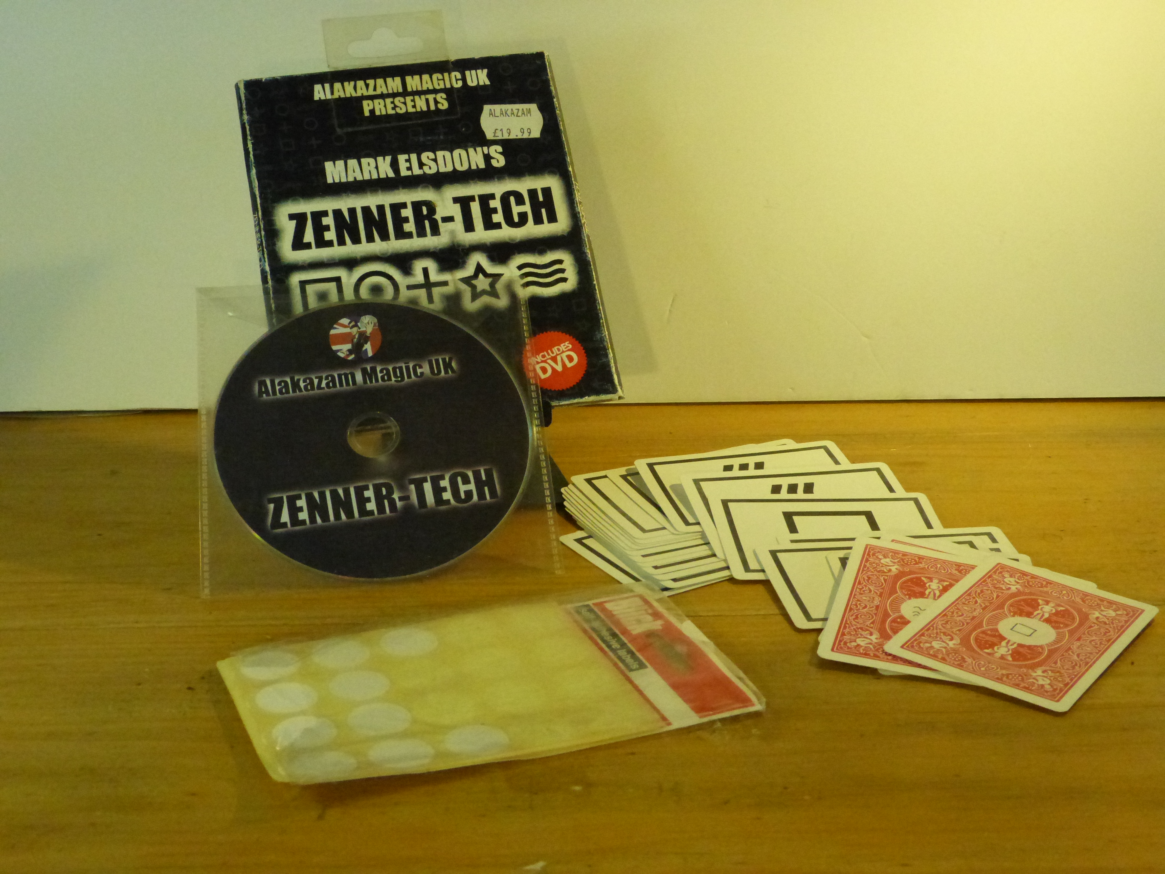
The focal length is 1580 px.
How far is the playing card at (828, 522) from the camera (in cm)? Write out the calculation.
Edge pixels: (719, 530), (941, 523)
Real size ~ 8.5 cm
Size in pixels = sqrt((941 - 719)**2 + (530 - 523)**2) = 222 px
Distance from the camera = focal length * real size / size in pixels = 1580 * 8.5 / 222 = 60.5 cm
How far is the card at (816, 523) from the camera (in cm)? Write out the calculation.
Edge pixels: (719, 531), (940, 523)
Real size ~ 8.4 cm
Size in pixels = sqrt((940 - 719)**2 + (531 - 523)**2) = 221 px
Distance from the camera = focal length * real size / size in pixels = 1580 * 8.4 / 221 = 60.1 cm
